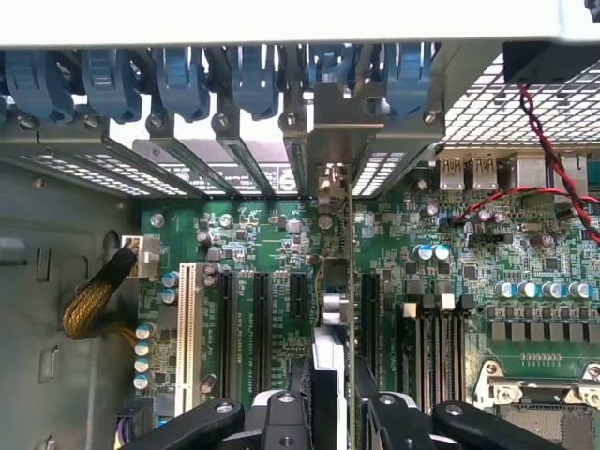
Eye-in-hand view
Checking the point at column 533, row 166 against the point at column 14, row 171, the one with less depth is the point at column 14, row 171.
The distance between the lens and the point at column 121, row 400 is 8 in.
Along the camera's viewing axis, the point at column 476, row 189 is 8 in out.
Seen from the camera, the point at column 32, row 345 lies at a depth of 6 in.
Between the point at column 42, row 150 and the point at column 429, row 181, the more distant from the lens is the point at column 429, row 181.
